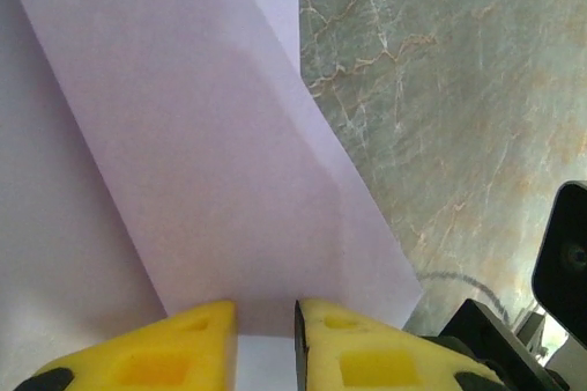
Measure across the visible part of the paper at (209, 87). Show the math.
Physical size ≈ 4.1 cm
Edges: (90, 147), (284, 51)
Size in pixels = √((284 - 90)² + (147 - 51)²) = 216 px
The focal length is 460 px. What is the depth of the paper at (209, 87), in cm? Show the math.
Depth = focal length × physical size / size in pixels = 460 × 4.1 / 216 = 8.7 cm
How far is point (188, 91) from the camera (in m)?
0.081
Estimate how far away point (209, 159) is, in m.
0.085
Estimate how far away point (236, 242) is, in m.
0.090
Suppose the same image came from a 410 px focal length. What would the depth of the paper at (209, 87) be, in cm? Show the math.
Depth = focal length × physical size / size in pixels = 410 × 4.1 / 216 = 7.8 cm
